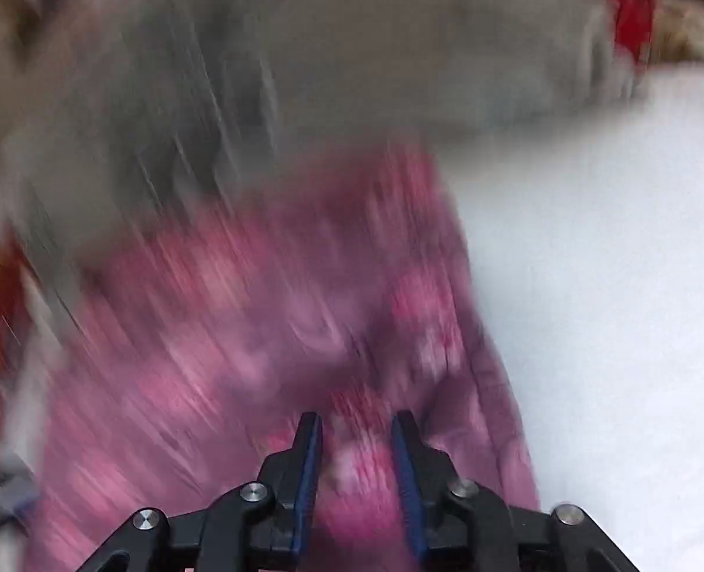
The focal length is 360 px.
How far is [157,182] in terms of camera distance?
0.744 feet

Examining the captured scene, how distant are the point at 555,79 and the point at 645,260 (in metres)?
0.12

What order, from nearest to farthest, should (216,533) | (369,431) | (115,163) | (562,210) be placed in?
1. (216,533)
2. (369,431)
3. (562,210)
4. (115,163)

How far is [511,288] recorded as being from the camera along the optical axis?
14.1 centimetres

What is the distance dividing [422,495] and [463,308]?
0.239 feet

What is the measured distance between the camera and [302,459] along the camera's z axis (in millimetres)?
87

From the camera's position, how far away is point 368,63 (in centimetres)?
17.2

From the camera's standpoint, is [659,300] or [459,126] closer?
[659,300]

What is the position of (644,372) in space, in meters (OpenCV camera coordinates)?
(0.103, 0.027, 0.093)

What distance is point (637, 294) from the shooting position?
0.11 m

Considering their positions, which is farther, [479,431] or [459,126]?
[459,126]

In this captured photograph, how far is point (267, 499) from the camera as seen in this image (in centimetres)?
7.0

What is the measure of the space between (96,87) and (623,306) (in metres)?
0.35

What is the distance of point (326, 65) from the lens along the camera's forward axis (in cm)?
17.5

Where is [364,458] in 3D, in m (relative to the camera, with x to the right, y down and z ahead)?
(0.004, 0.057, 0.110)

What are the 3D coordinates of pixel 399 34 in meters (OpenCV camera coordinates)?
(0.026, -0.138, 0.160)

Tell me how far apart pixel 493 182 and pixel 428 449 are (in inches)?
5.97

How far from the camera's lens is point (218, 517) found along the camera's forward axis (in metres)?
0.06

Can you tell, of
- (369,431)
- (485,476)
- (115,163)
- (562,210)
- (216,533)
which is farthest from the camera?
(115,163)

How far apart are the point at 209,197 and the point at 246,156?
0.04m

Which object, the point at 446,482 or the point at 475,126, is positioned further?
the point at 475,126

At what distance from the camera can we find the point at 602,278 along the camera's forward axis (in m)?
0.12

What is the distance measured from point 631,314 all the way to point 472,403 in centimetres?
7.4
